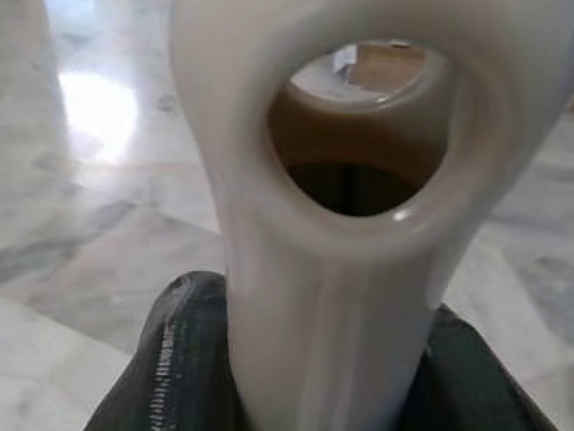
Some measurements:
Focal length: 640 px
Q: Could you figure out which of point x=448, y=366 and point x=61, y=280 is farther away? Reply in plain English.
A: Of point x=448, y=366 and point x=61, y=280, the one sitting further away is point x=61, y=280.
Q: Can you tell how far point x=14, y=249 is from the camera in metres? Reply in plain English.
A: From the look of it, point x=14, y=249 is 1.07 meters from the camera.
Q: Which is closer: point x=542, y=39, point x=91, y=227? Reply in plain English.
A: When point x=542, y=39 and point x=91, y=227 are compared by distance to the camera, the closer is point x=542, y=39.
Q: Checking: how far is point x=310, y=409 from my camera right now in metres? Reply in plain English.
A: The image puts point x=310, y=409 at a depth of 0.06 meters.
